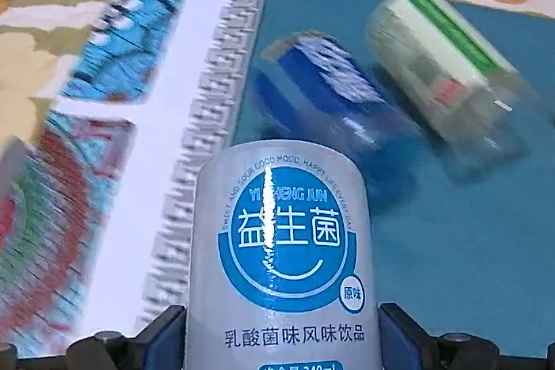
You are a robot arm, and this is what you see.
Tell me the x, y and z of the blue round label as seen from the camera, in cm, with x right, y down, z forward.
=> (0.1, 1.2, 12.7)
